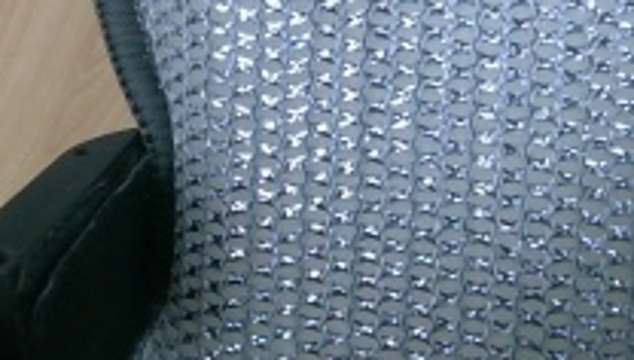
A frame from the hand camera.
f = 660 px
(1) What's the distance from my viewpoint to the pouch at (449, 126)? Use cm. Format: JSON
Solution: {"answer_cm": 7.6}
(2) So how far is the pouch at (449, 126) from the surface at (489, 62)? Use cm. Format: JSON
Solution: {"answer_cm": 0.9}
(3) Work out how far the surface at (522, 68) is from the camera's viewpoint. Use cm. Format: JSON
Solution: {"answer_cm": 7.4}
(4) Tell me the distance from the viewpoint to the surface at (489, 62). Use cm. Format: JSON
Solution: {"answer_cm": 7.4}
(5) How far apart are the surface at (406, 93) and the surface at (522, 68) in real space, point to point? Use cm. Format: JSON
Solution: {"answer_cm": 1.4}
